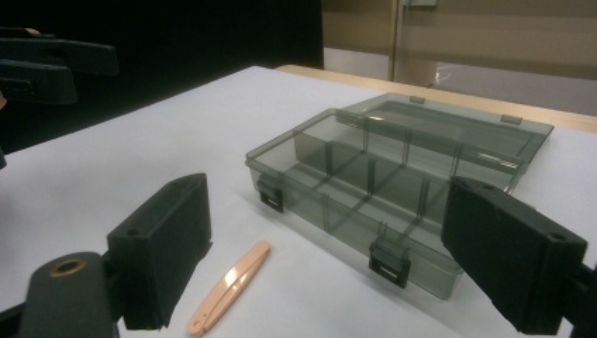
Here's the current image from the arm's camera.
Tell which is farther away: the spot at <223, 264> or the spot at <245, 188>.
The spot at <245, 188> is the more distant one.
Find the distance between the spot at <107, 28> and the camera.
It's about 49.2 centimeters away.
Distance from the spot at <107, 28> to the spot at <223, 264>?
About 46.8 centimeters.
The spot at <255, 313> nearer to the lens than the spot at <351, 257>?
yep
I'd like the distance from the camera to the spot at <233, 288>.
Approximately 21.2 centimeters.
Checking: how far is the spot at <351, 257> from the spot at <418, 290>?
Somewhere around 5.1 centimeters.
